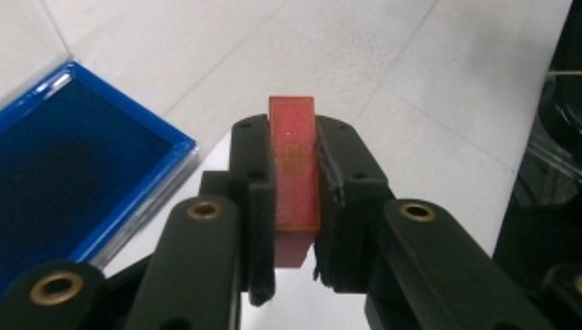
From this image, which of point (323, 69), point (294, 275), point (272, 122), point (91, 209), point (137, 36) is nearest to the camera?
point (272, 122)

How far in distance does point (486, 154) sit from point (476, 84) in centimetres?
6.6

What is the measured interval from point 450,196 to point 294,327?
130mm

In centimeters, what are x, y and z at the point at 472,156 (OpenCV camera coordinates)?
(11.9, -0.5, 28.0)

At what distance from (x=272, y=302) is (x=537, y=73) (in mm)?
295

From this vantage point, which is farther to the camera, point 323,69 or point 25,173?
point 323,69

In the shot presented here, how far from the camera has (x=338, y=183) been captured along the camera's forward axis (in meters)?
0.09

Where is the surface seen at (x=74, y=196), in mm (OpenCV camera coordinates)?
(-97, 14, 177)

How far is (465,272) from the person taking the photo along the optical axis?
0.07 metres

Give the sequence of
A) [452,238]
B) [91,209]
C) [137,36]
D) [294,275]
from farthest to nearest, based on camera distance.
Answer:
[137,36], [294,275], [91,209], [452,238]

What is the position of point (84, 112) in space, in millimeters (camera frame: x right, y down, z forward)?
(-104, -26, 200)

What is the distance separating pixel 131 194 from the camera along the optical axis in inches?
7.25

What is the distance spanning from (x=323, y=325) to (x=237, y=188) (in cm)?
12.9

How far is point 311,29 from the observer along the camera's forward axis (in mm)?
303

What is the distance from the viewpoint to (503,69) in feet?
1.12

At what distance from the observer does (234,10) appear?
0.957ft

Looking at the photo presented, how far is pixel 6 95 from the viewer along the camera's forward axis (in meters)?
0.21

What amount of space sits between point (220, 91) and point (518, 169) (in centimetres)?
20.3

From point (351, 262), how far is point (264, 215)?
0.072 ft

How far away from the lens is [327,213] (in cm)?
9.3

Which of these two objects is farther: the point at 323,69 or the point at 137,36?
the point at 323,69

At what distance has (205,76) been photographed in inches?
9.94

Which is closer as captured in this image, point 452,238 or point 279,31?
point 452,238
